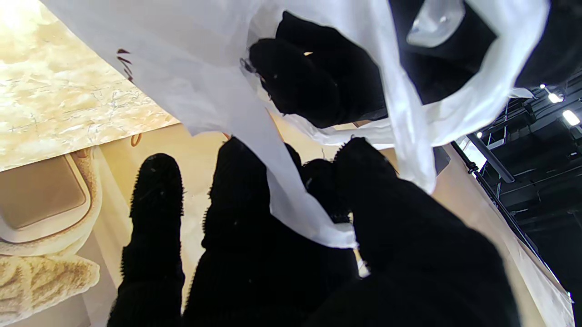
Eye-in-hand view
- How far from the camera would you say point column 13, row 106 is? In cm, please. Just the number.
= 26.0
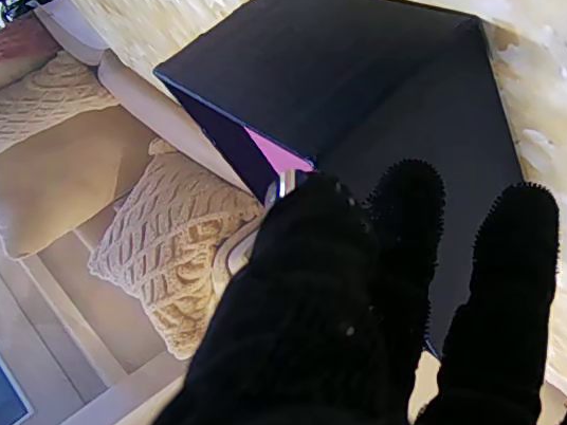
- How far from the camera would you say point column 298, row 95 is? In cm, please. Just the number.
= 20.0
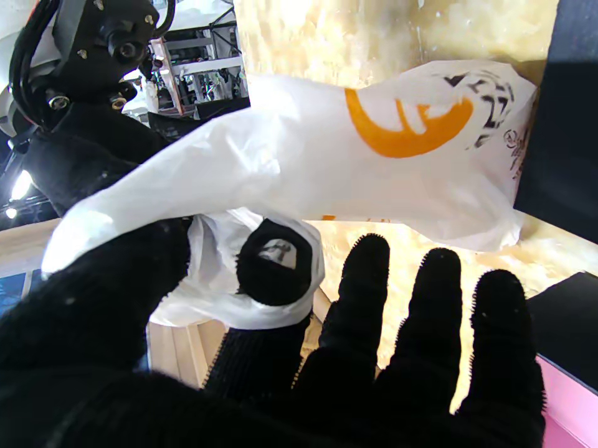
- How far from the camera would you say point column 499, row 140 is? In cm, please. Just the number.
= 17.2
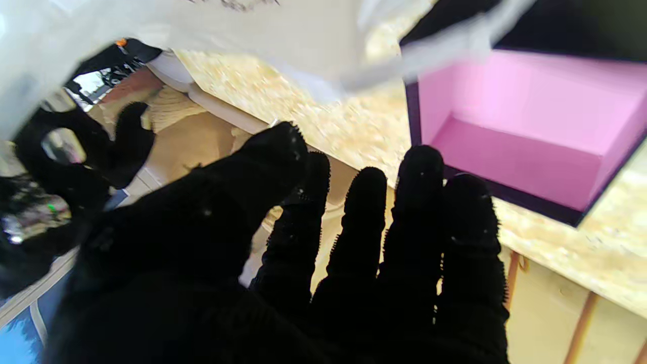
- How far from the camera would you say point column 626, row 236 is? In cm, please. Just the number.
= 25.7
